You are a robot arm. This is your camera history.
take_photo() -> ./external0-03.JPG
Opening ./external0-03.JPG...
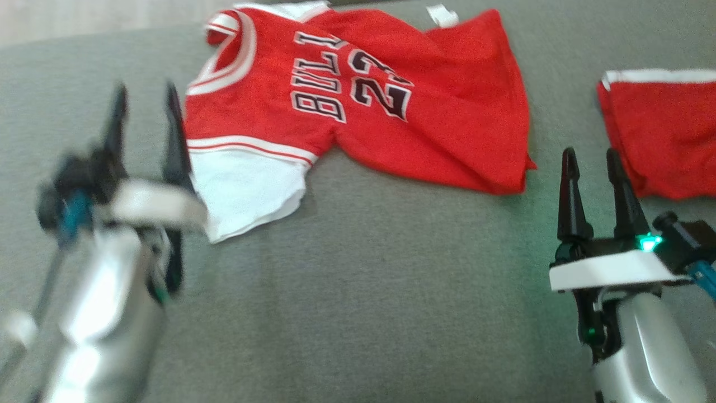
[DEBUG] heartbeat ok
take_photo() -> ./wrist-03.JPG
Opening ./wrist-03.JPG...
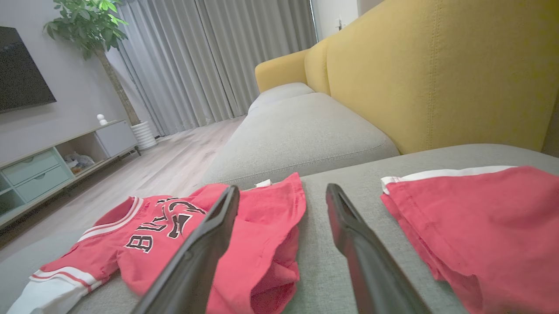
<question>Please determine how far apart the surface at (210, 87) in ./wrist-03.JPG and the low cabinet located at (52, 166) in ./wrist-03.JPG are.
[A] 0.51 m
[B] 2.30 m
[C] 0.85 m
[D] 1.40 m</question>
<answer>B</answer>
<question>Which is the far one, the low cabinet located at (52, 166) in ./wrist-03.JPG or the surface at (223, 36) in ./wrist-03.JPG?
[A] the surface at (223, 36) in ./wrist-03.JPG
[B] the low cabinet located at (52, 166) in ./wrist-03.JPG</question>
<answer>A</answer>
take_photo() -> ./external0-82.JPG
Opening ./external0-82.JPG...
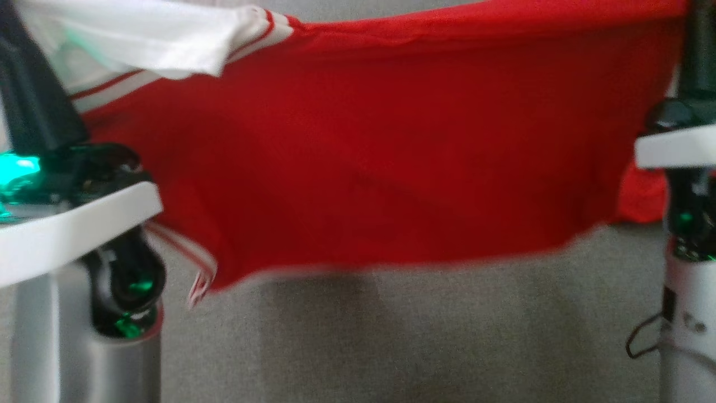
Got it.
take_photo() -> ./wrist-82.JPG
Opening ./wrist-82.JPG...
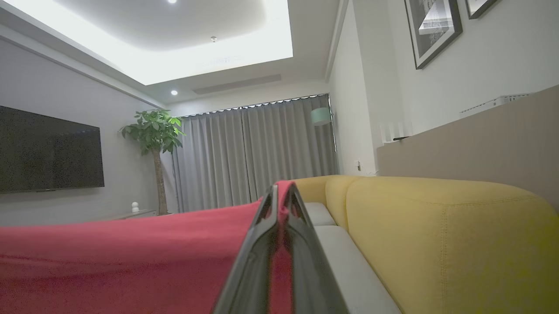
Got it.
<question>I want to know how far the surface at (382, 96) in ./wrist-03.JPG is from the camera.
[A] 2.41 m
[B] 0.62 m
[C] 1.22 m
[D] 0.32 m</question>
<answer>B</answer>
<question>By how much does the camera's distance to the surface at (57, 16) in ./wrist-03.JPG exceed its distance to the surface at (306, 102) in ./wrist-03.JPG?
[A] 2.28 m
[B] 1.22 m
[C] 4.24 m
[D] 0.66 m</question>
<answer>B</answer>
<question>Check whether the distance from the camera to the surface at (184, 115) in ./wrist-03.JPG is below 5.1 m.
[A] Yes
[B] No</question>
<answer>A</answer>
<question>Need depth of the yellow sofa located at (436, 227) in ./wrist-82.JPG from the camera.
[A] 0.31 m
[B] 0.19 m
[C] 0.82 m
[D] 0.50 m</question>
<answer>D</answer>
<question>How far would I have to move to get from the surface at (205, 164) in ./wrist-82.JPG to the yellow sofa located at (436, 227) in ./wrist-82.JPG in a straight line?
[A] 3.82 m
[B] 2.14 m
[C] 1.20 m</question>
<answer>A</answer>
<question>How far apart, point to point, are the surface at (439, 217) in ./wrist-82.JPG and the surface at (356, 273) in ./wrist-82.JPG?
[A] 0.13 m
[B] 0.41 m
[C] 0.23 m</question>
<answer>B</answer>
